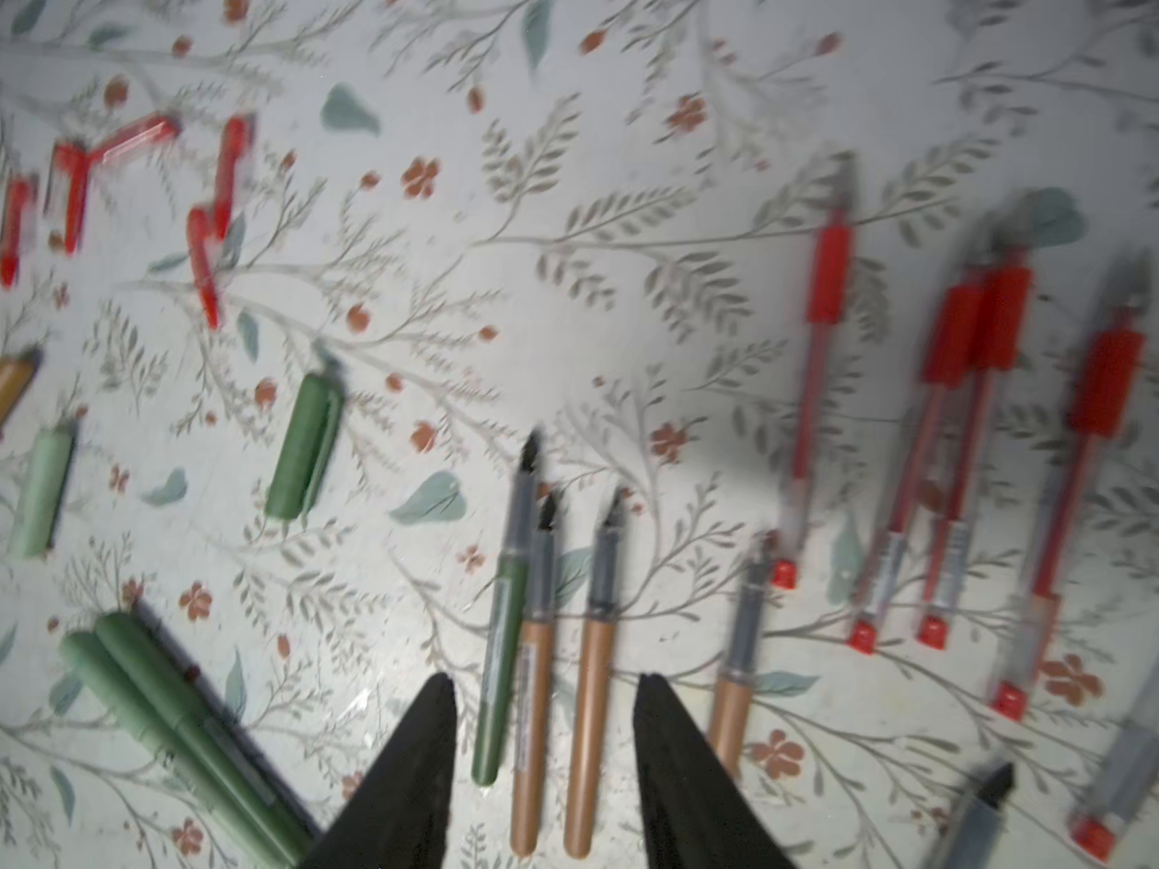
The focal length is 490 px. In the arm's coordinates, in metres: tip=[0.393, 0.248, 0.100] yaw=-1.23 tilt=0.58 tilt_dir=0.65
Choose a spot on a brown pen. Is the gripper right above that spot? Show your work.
Brown pen: at (600, 620)
Where the gripper would land: (599, 600)
Gap right in the picture ≈ 0.000 m
Gap up in the picture ≈ -0.006 m
Picture right, in the arm's axes = (cos(yaw), sin(yaw)) = (cos(-1.23), sin(-1.23)) = (0.334, -0.942)
Picture up, in the arm's axes = (-sin(yaw), cos(yaw)) = (0.942, 0.334)
Move = gap right * picture right + gap up * picture up = 0.000 * (0.334, -0.942) + (-0.006) * (0.942, 0.334) = (-0.006, -0.002) m
New position = tip + move = (0.393, 0.248) + (-0.006, -0.002) = (0.387, 0.246) m
Length of the move = sqrt((-0.006)^2 + (-0.002)^2) = 0.006 m
Lined up (within 0.02 m)? 0.006 < 0.02, so yes
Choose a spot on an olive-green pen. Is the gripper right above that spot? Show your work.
Olive-green pen: at (513, 563)
Where the gripper would land: (599, 600)
Gap right in the picture ≈ -0.031 m
Gap up in the picture ≈ 0.011 m
Picture right, in the arm's axes = (cos(yaw), sin(yaw)) = (cos(-1.23), sin(-1.23)) = (0.334, -0.942)
Picture up, in the arm's axes = (-sin(yaw), cos(yaw)) = (0.942, 0.334)
Move = gap right * picture right + gap up * picture up = -0.031 * (0.334, -0.942) + 0.011 * (0.942, 0.334) = (0.000, 0.033) m
New position = tip + move = (0.393, 0.248) + (0.000, 0.033) = (0.393, 0.281) m
Length of the move = sqrt(0.000^2 + 0.033^2) = 0.033 m
Lined up (within 0.02 m)? 0.033 >= 0.02, so no
